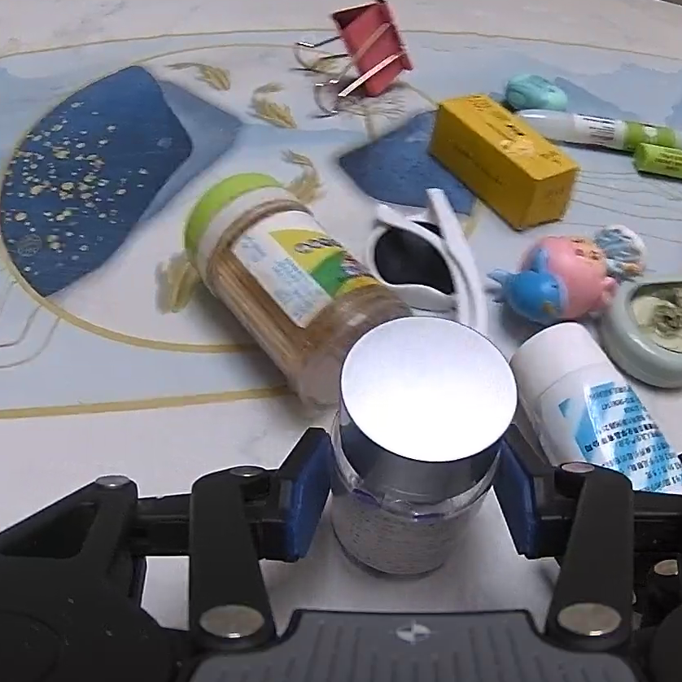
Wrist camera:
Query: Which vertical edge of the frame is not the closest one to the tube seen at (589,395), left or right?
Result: Left.
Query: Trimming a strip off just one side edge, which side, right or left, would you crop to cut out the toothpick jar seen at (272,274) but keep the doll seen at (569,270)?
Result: Left.
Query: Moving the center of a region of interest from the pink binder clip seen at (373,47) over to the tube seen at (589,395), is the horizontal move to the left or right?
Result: Right.
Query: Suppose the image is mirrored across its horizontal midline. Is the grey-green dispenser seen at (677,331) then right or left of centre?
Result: Right.
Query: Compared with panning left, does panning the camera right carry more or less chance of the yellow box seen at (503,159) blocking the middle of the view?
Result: More.
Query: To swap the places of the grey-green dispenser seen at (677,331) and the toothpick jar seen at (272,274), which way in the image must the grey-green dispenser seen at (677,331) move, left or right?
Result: Left.
